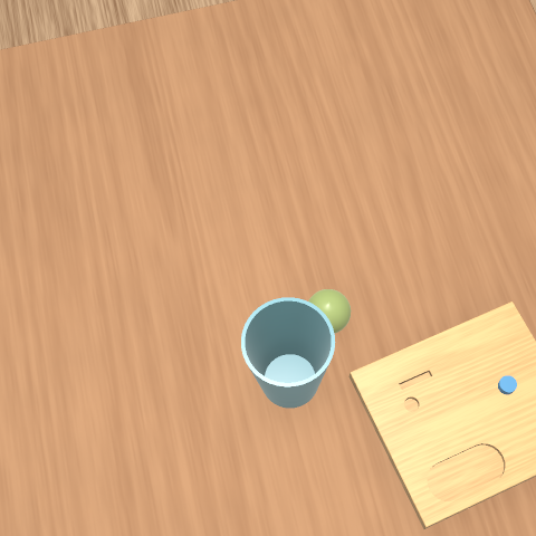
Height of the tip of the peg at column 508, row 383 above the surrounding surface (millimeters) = 7
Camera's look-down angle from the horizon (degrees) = 66
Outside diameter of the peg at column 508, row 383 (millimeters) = 15
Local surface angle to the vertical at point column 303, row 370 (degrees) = 90
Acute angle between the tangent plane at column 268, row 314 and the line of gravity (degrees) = 6
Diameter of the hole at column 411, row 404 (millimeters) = 13
